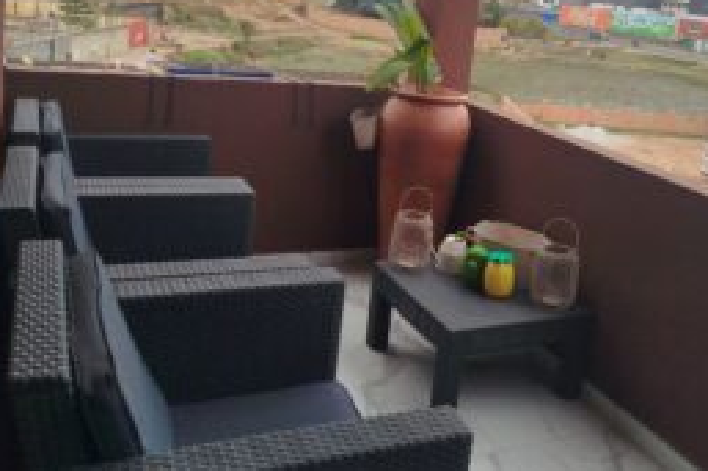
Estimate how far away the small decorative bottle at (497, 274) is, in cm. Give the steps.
Endpoints: (499, 248), (499, 299)
True size ≈ 17.6 cm
Apparent size = 299 - 248 = 51 px
Focal length ≈ 760 px
Distance from the camera = focal length · true size / apparent size = 760 · 17.6 / 51 = 262.3 cm
